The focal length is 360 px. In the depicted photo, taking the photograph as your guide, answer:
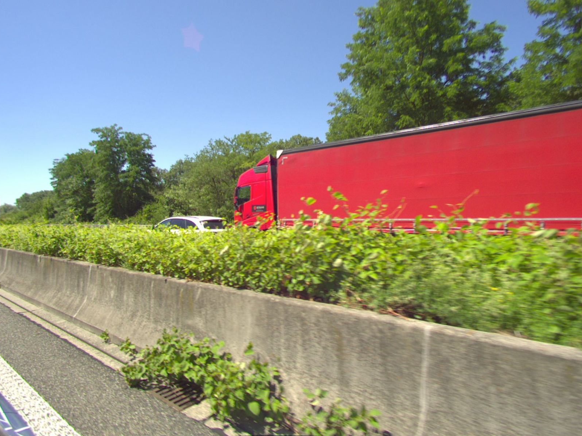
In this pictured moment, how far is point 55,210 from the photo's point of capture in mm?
66308

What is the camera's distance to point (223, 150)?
1748 inches

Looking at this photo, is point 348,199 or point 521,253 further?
point 348,199

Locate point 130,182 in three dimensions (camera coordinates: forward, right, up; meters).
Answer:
(55.48, -24.92, 5.29)

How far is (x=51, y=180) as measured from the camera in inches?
2734

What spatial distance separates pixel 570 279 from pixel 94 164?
205 feet

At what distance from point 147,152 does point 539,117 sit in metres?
58.8

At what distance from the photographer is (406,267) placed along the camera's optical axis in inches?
103

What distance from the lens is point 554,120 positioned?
8.87 metres

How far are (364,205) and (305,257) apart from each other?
0.77 meters

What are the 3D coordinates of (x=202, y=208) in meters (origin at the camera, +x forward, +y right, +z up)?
(42.73, -10.44, 1.10)

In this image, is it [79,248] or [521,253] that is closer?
[521,253]

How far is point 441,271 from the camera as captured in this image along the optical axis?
8.10 ft

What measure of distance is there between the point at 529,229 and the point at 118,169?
63307 mm

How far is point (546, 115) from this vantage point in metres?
8.98

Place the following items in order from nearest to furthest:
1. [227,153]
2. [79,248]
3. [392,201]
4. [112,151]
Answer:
[392,201] → [79,248] → [227,153] → [112,151]

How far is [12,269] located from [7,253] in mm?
558

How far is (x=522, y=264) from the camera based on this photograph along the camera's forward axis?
2453mm

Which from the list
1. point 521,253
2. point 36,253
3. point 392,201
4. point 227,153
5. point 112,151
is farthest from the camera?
point 112,151

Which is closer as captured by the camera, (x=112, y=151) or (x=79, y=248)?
(x=79, y=248)

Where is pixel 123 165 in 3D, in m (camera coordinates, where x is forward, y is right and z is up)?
(55.79, -26.19, 8.00)

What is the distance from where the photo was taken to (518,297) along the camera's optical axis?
215 cm

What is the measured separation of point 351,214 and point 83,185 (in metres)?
70.5
